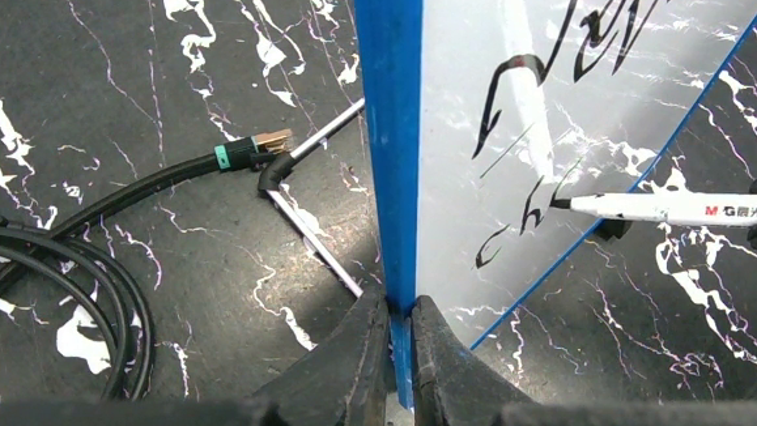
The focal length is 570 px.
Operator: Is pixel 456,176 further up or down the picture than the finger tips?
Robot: In the picture, pixel 456,176 appears further up.
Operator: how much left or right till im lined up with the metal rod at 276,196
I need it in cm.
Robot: Should be 7.0 centimeters left.
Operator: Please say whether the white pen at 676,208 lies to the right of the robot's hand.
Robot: yes
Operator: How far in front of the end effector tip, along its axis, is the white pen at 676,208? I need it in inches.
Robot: It's 1.3 inches.
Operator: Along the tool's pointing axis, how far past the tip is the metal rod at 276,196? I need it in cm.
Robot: Looks like 13.5 centimeters.
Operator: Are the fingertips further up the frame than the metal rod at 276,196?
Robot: No.
